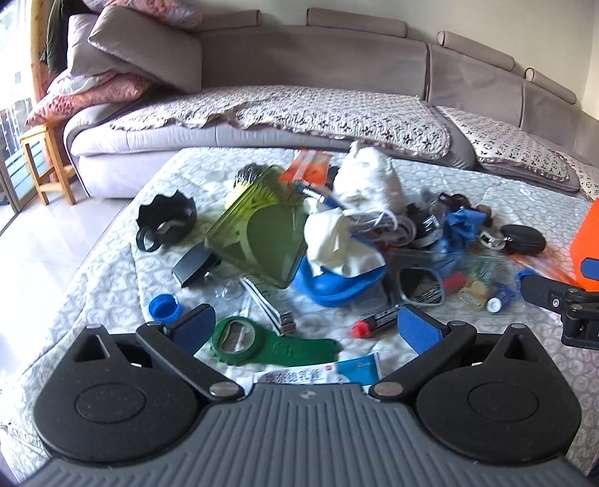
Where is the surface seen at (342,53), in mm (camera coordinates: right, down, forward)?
(182, -987, 1231)

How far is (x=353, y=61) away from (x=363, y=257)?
4.674 feet

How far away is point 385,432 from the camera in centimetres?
4.5

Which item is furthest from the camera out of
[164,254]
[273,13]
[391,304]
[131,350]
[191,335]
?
[273,13]

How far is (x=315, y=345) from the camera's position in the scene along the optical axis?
0.679 feet

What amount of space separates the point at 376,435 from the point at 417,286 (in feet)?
0.681

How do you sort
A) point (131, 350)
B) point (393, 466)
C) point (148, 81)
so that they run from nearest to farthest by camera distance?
1. point (393, 466)
2. point (131, 350)
3. point (148, 81)

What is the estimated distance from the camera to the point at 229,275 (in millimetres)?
254

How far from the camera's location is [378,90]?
1325 mm

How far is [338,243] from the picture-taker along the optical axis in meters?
0.212

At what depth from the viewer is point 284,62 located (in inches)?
50.03

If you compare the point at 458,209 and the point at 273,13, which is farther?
the point at 273,13

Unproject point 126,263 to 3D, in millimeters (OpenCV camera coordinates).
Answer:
(-196, 25, 257)

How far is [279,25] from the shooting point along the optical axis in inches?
45.94

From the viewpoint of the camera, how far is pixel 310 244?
0.213 m

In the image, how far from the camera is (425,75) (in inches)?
49.49

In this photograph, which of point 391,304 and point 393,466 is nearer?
point 393,466

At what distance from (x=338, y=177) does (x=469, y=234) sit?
0.163 m

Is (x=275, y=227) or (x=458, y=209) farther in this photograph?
(x=458, y=209)

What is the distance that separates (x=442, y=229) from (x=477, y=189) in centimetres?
23.5

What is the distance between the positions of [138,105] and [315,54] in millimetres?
921

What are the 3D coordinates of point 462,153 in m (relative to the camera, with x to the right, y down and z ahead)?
(0.536, -0.300, 0.832)

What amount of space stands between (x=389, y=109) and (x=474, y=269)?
0.897m
